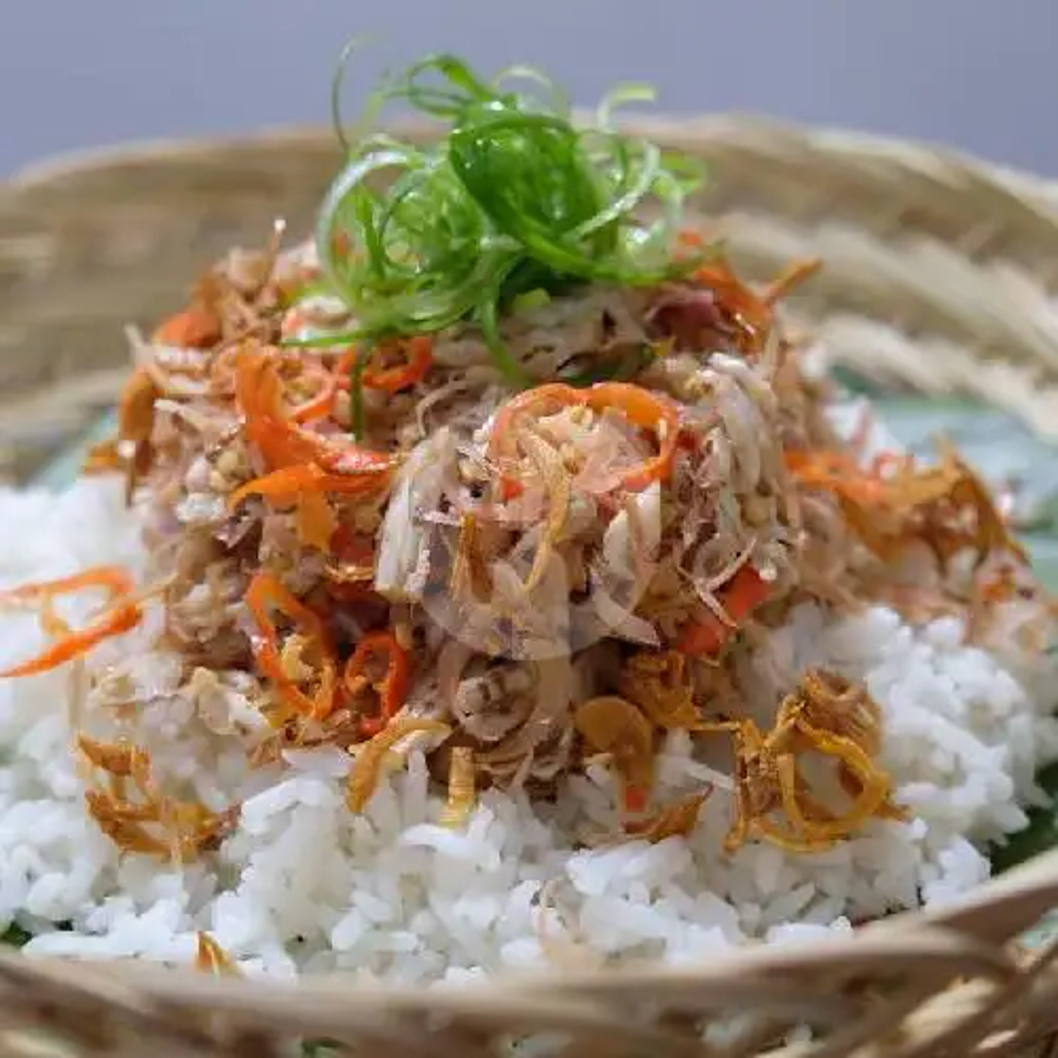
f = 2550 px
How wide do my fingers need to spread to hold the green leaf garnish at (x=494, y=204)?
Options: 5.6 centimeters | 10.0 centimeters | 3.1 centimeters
5.6 centimeters
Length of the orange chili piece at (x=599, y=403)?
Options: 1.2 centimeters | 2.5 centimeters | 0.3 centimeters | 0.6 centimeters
2.5 centimeters
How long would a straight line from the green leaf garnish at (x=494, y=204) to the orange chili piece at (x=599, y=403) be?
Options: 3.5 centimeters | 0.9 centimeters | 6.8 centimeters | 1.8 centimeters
3.5 centimeters
